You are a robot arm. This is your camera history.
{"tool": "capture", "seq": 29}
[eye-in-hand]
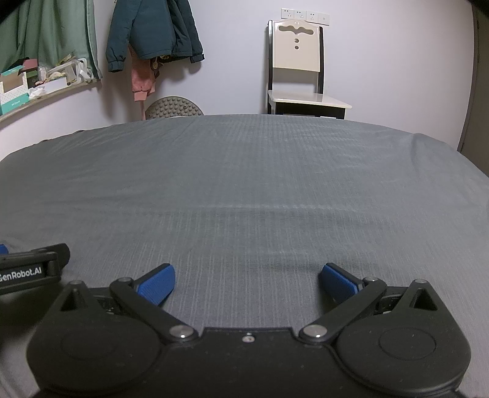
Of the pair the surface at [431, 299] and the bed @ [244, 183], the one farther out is the bed @ [244, 183].
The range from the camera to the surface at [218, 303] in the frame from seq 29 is 12.7 centimetres.
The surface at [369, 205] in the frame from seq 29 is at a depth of 20.6 centimetres.
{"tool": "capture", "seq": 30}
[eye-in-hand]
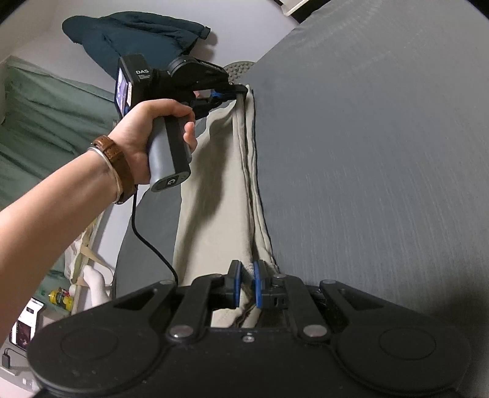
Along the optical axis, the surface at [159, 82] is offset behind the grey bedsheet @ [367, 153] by 10.0 centimetres.
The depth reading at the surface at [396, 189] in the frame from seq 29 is 23.5 centimetres.
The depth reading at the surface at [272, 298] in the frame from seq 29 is 13.0 centimetres.
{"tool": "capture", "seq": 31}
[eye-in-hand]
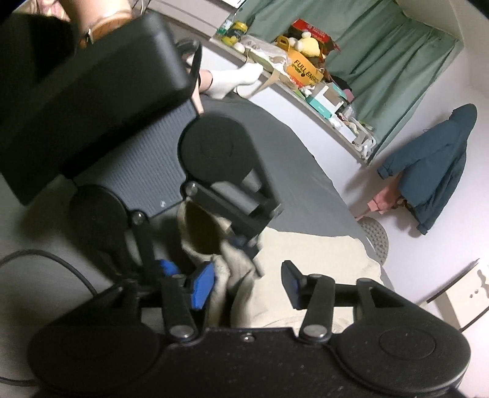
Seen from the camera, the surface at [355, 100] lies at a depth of 143.6 centimetres.
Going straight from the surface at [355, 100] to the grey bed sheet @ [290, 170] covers 131.7 centimetres.
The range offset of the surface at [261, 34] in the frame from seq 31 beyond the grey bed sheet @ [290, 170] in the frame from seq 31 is 50.0 centimetres.
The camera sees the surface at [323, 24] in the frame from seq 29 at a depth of 106.0 centimetres.
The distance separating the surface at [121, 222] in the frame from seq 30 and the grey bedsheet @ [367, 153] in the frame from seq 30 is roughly 104.1 centimetres.
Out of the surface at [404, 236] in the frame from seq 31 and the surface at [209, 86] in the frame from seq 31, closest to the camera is the surface at [209, 86] in the frame from seq 31.
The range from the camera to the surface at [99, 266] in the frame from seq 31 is 15.2 centimetres.
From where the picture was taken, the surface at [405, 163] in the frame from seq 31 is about 107.3 centimetres away.
